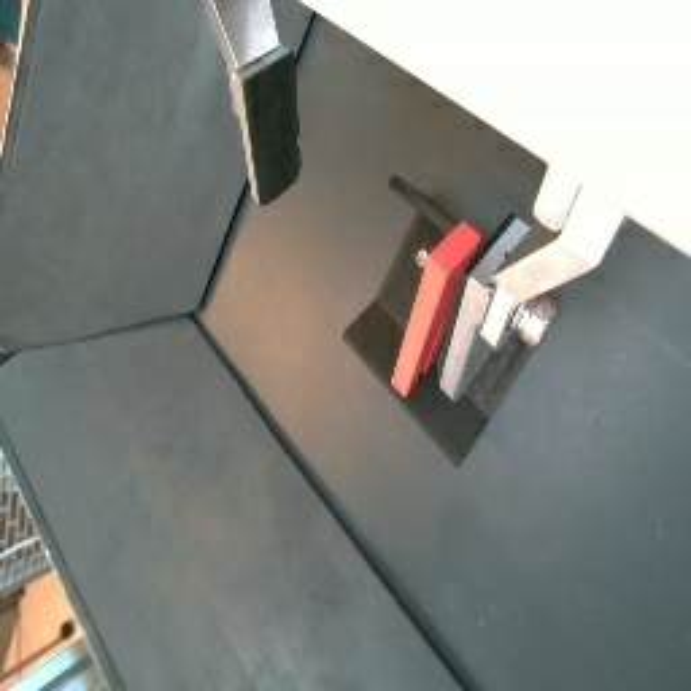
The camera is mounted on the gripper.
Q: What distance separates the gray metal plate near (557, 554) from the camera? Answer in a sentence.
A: From the viewpoint of this photo, the gray metal plate near (557, 554) is 0.311 metres away.
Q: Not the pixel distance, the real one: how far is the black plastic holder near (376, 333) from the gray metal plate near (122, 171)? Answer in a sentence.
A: distance from the black plastic holder near (376, 333) to the gray metal plate near (122, 171) is roughly 0.278 metres
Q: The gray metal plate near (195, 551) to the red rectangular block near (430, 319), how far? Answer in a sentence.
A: The real-world distance between the gray metal plate near (195, 551) and the red rectangular block near (430, 319) is approximately 0.269 metres.
